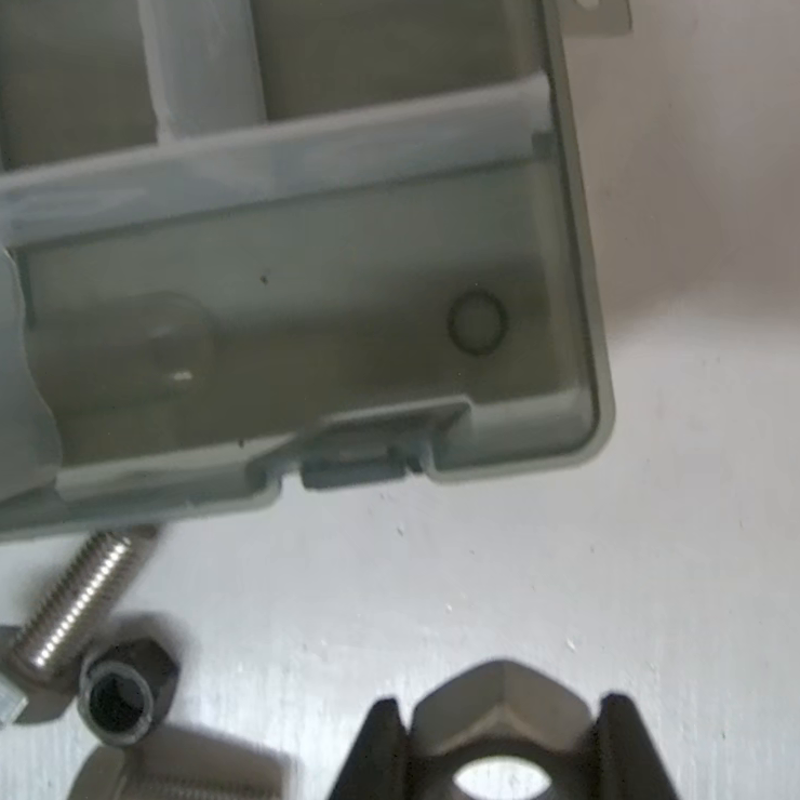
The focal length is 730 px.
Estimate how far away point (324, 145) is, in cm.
14.3
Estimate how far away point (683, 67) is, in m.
0.186
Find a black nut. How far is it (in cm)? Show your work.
Pixel: (128, 672)
Edge pixels: (79, 679), (172, 702)
Size in pixels = √((172 - 79)² + (702 - 679)²) = 96 px
Actual size ≈ 2.4 cm
Distance = focal length · actual size / size in pixels = 730 · 2.4 / 96 = 18.2 cm
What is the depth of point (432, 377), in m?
0.190
